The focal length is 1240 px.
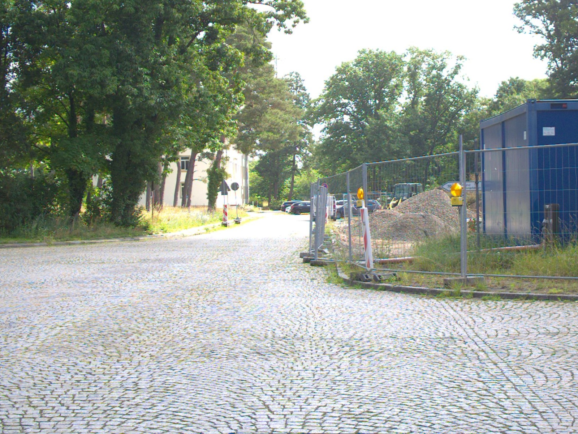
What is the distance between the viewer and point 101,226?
177ft

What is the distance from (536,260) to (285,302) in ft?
14.9

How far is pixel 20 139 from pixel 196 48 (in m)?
9.47

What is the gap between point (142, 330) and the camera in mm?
13889

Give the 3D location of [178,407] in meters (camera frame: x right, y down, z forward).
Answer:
(-0.80, 1.37, 8.98)

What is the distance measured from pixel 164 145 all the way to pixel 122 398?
4680cm

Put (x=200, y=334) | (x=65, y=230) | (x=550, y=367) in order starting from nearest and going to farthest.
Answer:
(x=550, y=367) < (x=200, y=334) < (x=65, y=230)

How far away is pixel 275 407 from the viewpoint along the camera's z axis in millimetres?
8990

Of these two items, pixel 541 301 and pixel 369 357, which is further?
pixel 541 301

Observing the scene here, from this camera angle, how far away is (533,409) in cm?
888

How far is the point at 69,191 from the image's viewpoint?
55499 millimetres

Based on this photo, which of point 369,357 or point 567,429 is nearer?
point 567,429

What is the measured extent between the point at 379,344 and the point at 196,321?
10.2 ft

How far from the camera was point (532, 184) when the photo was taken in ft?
74.8

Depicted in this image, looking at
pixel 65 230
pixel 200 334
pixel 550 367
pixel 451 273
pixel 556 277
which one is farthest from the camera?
pixel 65 230

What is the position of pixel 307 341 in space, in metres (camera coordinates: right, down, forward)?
(0.19, 1.29, 12.95)

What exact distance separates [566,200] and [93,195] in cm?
3951

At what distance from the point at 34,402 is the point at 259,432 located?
2.06m

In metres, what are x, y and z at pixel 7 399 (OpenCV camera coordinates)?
(-2.10, 1.35, 9.27)

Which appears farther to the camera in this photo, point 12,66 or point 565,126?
point 12,66

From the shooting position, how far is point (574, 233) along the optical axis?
21877 millimetres

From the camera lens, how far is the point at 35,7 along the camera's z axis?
176 ft

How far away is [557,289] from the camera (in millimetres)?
17042
